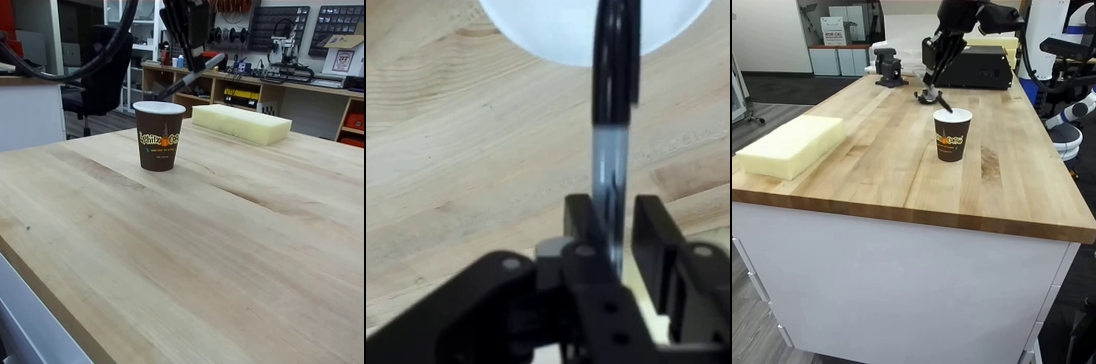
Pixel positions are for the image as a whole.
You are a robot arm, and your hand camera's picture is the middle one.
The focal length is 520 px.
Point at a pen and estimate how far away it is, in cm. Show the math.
Pixel: (610, 62)
Edges: (591, 120), (630, 120)
Apparent size = 630 - 591 = 39 px
Real size ~ 1.1 cm
Depth = focal length * real size / apparent size = 520 * 1.1 / 39 = 14.7 cm
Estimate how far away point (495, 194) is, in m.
0.408
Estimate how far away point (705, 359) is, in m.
0.094
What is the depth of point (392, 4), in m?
0.293
